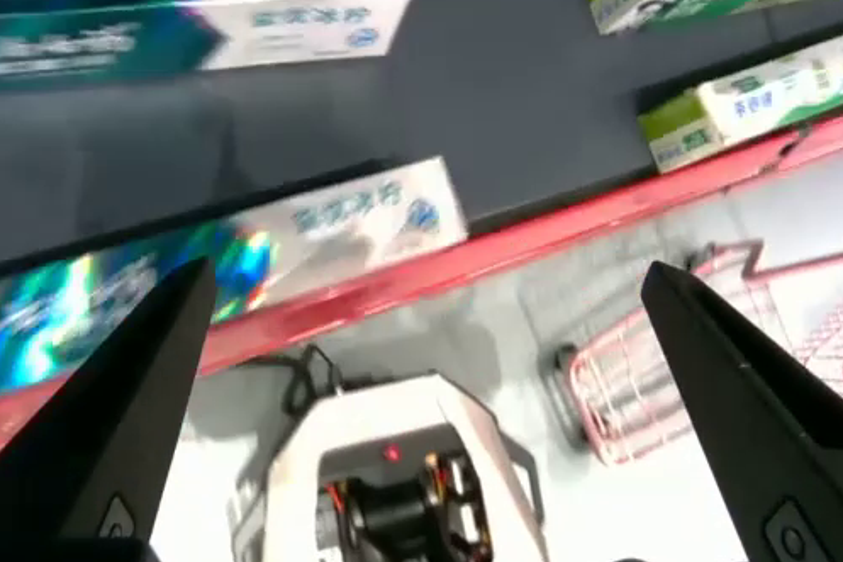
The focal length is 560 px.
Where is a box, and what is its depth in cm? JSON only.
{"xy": [736, 107], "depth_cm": 29.5}
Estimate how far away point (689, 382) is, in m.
0.109
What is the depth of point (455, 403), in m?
1.083
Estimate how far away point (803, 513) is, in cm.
7.9
